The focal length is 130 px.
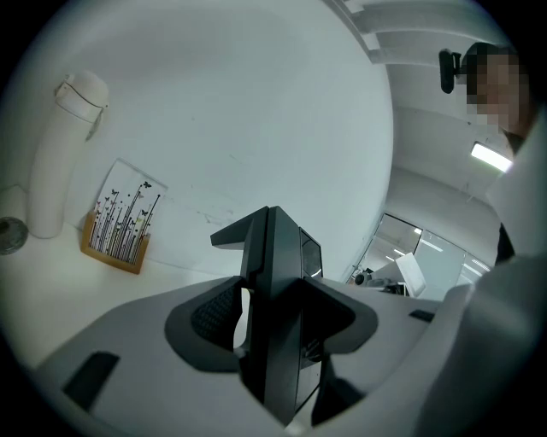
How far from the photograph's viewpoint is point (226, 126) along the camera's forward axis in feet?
0.607

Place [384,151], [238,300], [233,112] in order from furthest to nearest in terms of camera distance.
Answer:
[384,151], [233,112], [238,300]

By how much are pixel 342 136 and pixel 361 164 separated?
303 mm

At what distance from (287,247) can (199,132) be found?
8.34 inches

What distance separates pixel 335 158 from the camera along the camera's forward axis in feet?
1.369

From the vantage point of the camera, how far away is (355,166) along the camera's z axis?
56.4cm

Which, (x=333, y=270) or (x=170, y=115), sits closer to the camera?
(x=170, y=115)

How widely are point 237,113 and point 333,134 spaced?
0.332 m

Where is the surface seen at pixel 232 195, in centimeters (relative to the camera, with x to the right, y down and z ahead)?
(-8.1, -4.1, 24.1)

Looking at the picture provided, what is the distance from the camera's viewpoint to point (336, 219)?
619mm

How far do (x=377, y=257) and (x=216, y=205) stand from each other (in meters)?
5.294

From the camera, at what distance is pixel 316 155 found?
349 mm

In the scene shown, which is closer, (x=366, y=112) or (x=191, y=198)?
(x=191, y=198)

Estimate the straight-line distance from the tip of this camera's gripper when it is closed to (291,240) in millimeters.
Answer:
34

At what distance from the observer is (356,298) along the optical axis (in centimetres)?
6.2

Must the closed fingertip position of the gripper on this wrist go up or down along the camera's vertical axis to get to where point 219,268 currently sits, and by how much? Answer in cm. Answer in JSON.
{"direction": "down", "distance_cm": 6.8}

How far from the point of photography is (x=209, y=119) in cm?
16.5

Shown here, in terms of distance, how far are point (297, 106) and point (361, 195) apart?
77.2 cm

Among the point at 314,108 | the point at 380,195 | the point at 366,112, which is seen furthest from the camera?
the point at 380,195

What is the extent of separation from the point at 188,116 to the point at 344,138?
0.499m

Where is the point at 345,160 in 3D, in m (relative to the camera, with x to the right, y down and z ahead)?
(0.297, -0.237, 0.469)

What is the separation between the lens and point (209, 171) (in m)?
0.198

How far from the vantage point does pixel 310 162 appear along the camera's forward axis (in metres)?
0.343

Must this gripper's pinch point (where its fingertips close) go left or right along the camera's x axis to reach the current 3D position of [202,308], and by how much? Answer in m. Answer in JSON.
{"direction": "left", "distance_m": 0.047}

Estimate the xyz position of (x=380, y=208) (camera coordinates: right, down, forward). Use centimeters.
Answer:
(179.9, -14.0, 181.1)

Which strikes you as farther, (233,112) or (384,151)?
(384,151)

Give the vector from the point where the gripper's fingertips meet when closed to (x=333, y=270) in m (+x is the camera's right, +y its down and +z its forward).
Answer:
(0.543, 0.446, 0.966)
